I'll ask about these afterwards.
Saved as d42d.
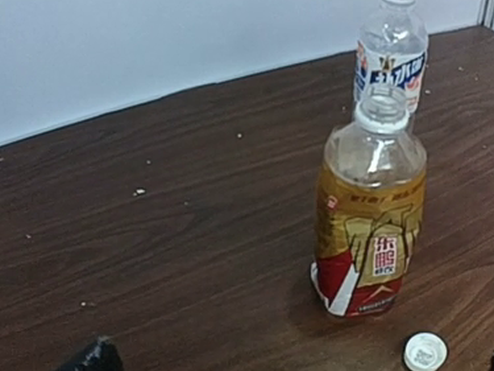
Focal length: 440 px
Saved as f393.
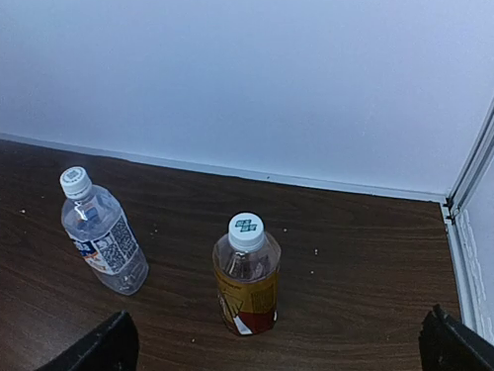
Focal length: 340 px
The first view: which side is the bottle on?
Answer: right
